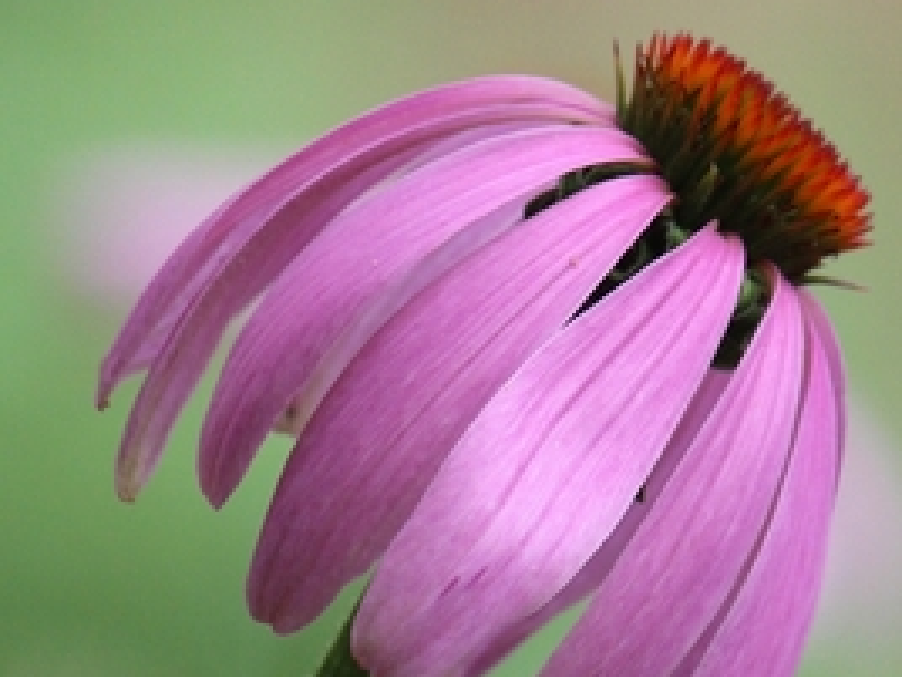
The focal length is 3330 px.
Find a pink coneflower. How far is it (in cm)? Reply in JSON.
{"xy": [540, 409], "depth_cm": 25.6}
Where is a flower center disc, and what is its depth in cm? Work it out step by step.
Position in the image: (742, 156)
Opposite edges: (637, 55), (843, 250)
Apparent span = sqrt((843 - 637)**2 + (250 - 55)**2) = 284 px
Real span ~ 2.5 cm
Distance = focal length * real span / apparent span = 3330 * 2.5 / 284 = 29.3 cm
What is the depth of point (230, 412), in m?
0.260
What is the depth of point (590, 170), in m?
0.284
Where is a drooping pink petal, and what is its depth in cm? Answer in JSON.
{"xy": [718, 671], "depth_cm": 26.1}
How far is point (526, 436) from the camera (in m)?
0.254
